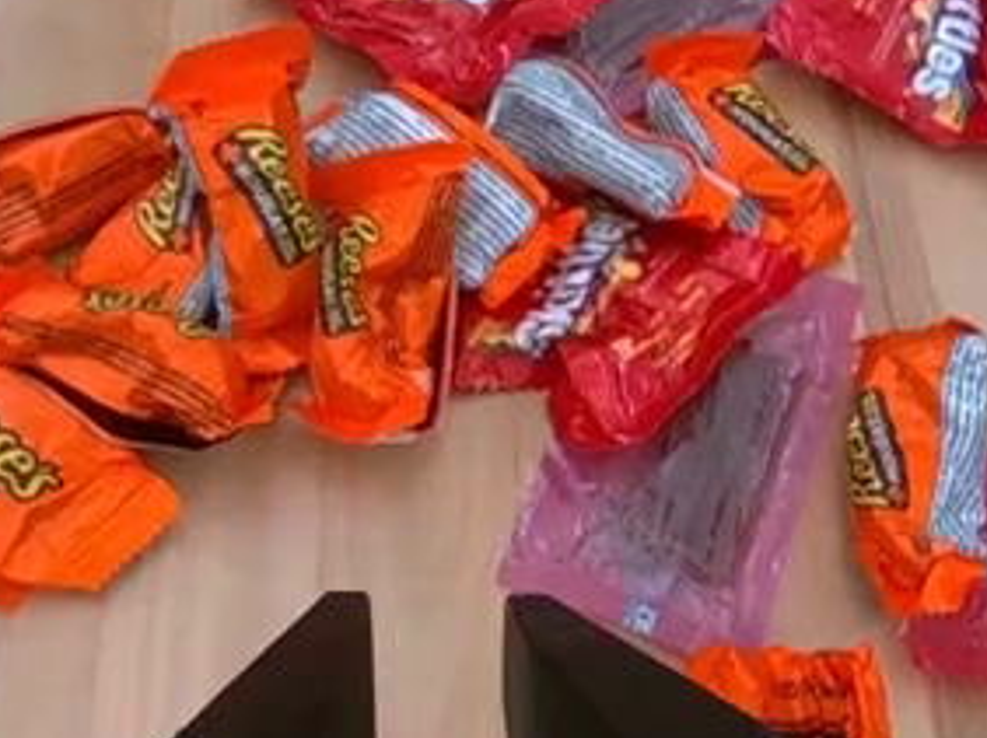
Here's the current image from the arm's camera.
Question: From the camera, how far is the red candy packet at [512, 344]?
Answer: 271 millimeters.

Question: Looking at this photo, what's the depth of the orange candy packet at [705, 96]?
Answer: 300 millimeters.

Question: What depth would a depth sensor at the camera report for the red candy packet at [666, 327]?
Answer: 272 millimeters.

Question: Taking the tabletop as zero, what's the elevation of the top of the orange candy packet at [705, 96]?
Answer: 17 millimeters.

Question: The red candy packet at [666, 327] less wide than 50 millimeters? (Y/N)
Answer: Y.

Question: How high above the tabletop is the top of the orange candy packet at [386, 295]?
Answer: 29 millimeters.

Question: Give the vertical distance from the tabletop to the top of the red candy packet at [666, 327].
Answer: 17 millimeters.

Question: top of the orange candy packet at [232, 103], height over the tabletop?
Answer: 41 millimeters.

